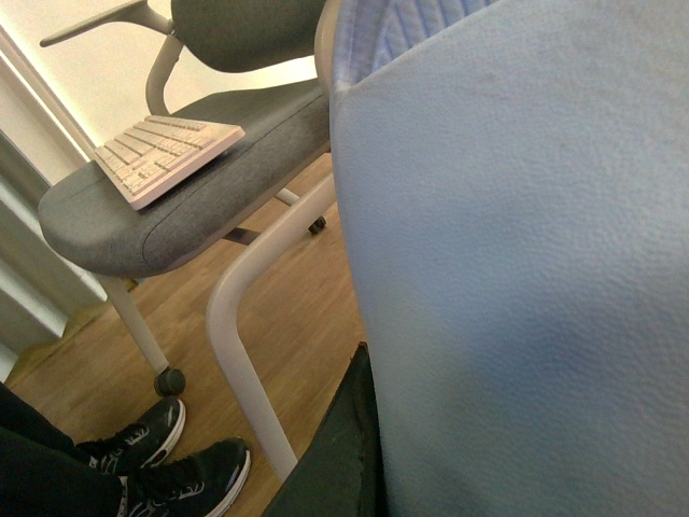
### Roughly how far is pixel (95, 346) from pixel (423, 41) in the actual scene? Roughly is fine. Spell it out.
one hundred twenty centimetres

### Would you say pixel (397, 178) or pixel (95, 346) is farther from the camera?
pixel (95, 346)

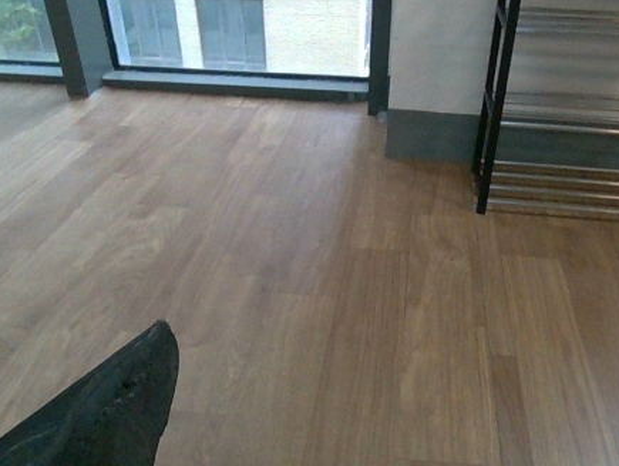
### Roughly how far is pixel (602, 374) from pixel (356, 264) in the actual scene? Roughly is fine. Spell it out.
forty centimetres

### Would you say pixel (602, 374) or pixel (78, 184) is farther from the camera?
pixel (78, 184)

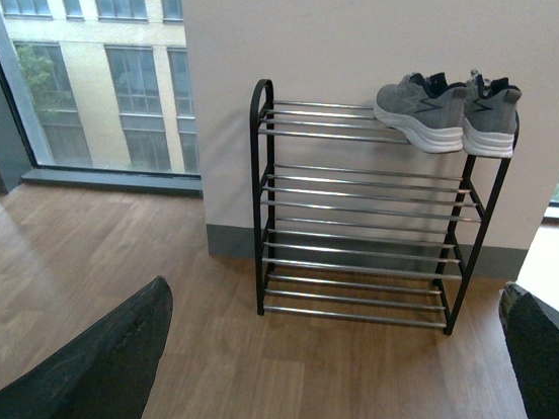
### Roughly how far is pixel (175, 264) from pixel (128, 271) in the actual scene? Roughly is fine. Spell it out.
thirteen centimetres

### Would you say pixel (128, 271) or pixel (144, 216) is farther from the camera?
pixel (144, 216)

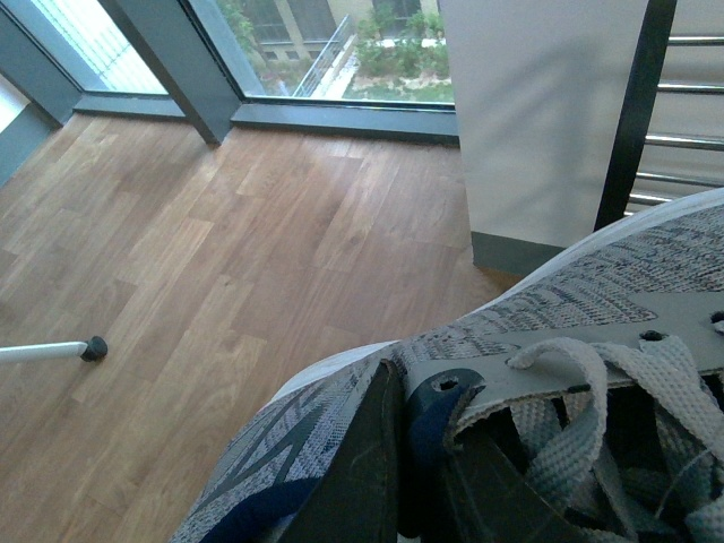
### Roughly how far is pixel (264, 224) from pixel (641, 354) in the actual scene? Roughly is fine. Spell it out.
one hundred eight centimetres

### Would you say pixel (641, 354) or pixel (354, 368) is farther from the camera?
pixel (354, 368)

